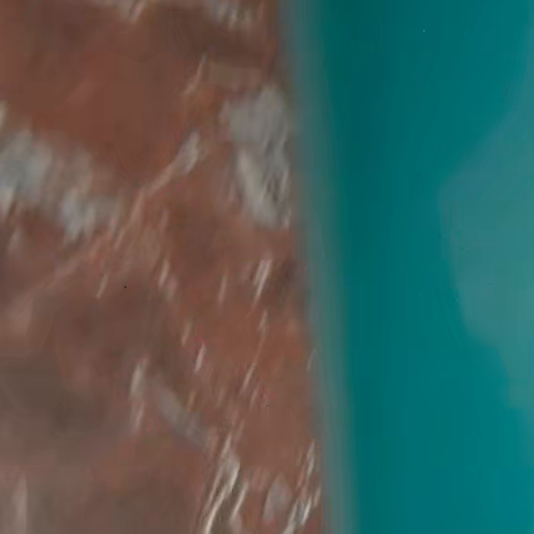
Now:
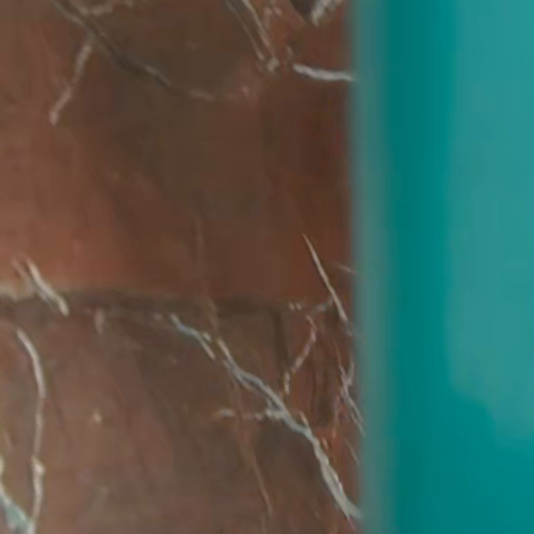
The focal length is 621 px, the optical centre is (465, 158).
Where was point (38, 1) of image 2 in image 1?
out of view
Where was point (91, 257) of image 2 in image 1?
out of view
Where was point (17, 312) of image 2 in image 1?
out of view
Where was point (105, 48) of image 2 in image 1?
out of view
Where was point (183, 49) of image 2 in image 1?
out of view
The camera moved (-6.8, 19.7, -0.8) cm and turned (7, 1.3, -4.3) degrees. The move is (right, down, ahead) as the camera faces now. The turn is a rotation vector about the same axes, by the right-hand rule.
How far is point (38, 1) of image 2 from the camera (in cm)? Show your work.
Same point in image 1: out of view, so can't triangulate
Estimated depth ≈ 11.5 cm
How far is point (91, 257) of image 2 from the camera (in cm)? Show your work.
Same point in image 1: out of view, so can't triangulate
Estimated depth ≈ 12.5 cm
